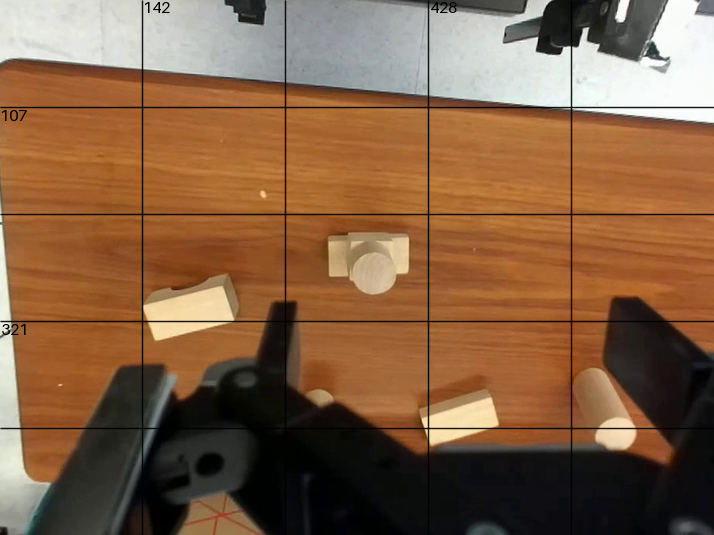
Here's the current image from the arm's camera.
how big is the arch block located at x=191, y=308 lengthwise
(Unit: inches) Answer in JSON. {"value_in": 2.7}
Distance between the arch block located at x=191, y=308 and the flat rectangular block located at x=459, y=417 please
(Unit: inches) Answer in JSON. {"value_in": 10.2}
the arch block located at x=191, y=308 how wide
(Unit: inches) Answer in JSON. {"value_in": 1.4}
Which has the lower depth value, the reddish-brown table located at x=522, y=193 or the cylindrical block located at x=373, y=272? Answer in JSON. {"value": "cylindrical block"}
